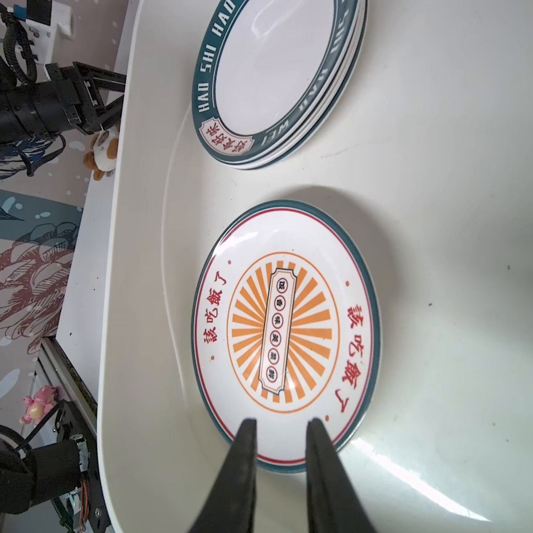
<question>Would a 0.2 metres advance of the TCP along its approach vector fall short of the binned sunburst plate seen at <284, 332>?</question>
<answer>no</answer>
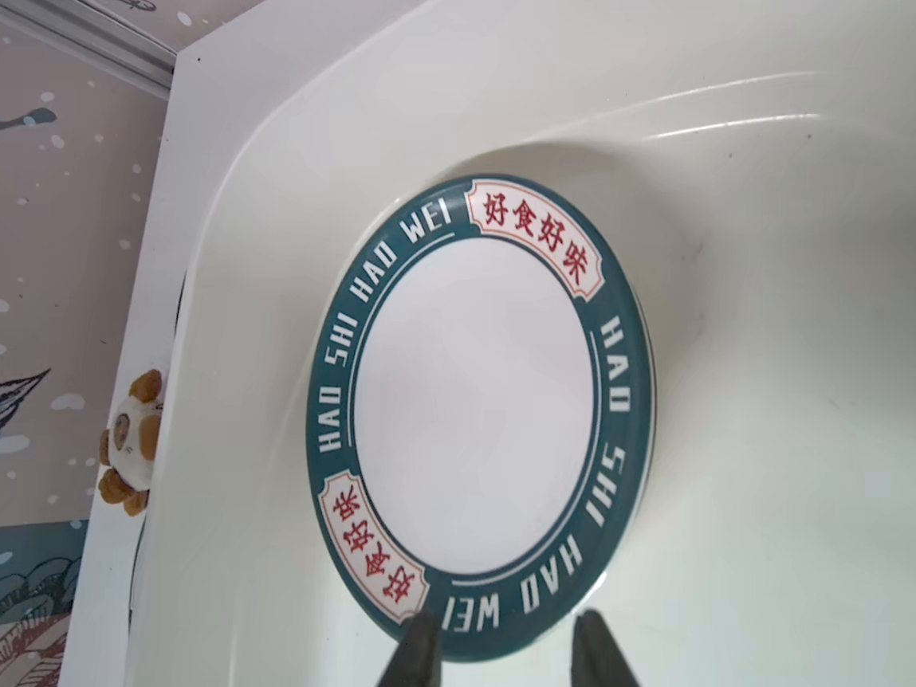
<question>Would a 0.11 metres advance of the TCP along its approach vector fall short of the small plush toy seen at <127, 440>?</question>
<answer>yes</answer>
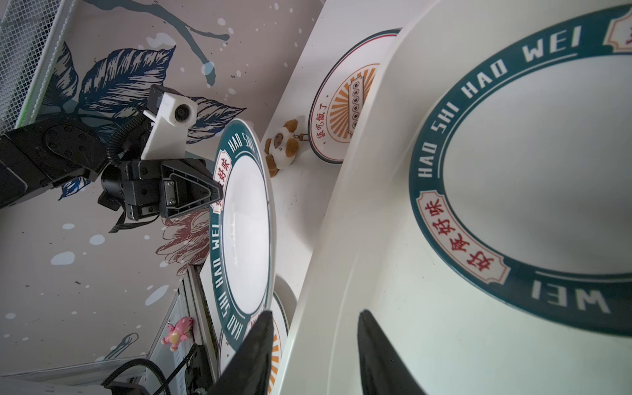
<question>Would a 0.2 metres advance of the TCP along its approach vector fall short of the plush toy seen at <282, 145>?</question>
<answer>yes</answer>
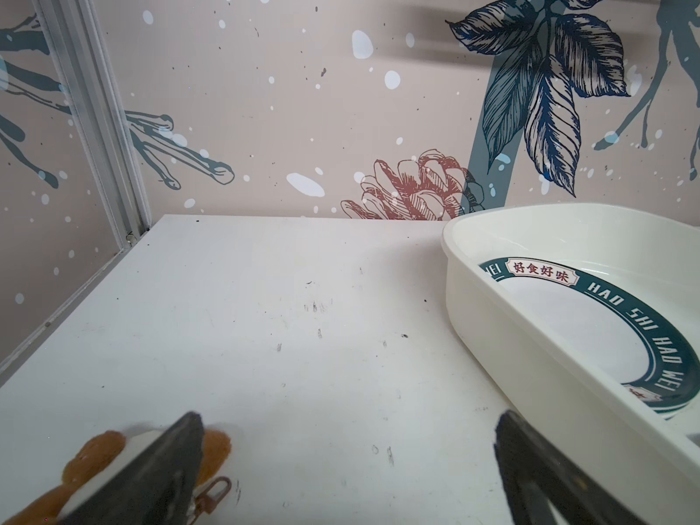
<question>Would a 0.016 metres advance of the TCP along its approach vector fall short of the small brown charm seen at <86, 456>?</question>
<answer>yes</answer>
